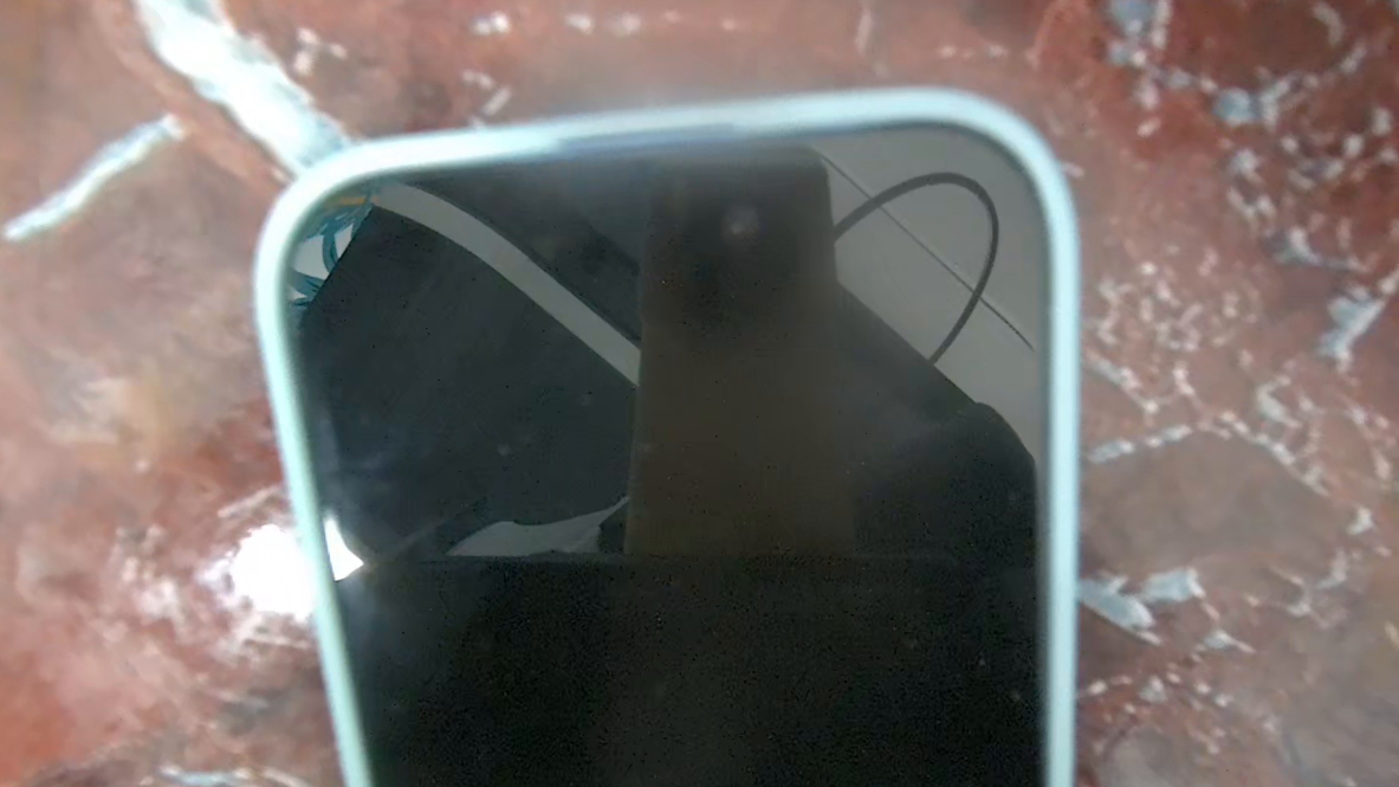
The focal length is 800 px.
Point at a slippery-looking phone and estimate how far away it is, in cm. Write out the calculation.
Location: (665, 479)
Opposite edges: (331, 655), (1061, 624)
Size in the image = sqrt((1061 - 331)^2 + (655 - 624)^2) = 731 px
True size ≈ 8.2 cm
Depth = focal length * true size / size in the image = 800 * 8.2 / 731 = 9.0 cm
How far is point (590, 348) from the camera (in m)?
0.08
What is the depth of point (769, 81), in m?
0.08
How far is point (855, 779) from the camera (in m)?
0.09
